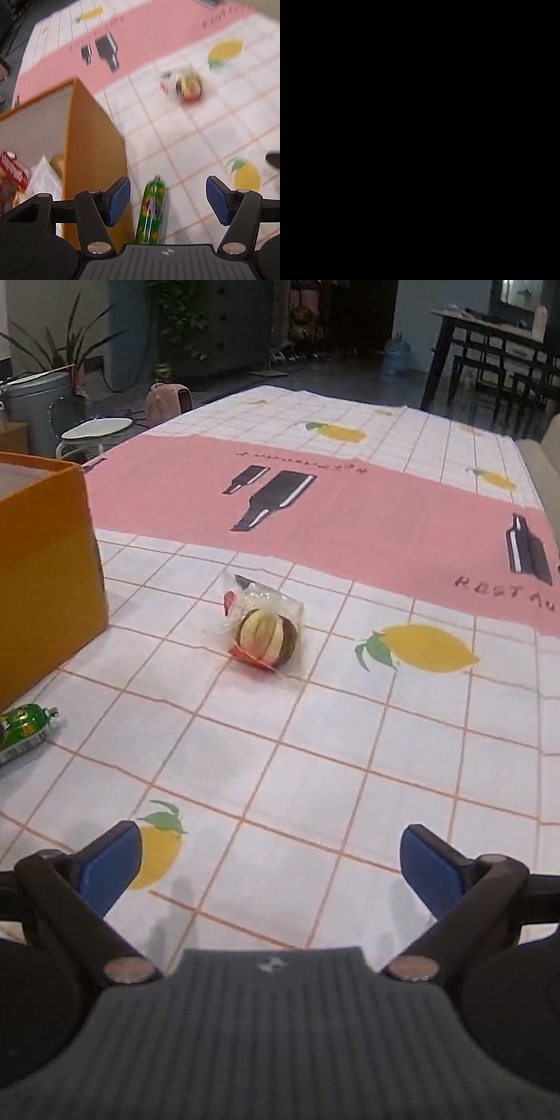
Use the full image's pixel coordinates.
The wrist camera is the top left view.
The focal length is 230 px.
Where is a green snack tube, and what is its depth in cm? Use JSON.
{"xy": [151, 210], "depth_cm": 21.2}
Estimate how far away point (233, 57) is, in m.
0.336
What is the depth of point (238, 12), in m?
0.405
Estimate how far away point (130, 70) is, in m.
0.390
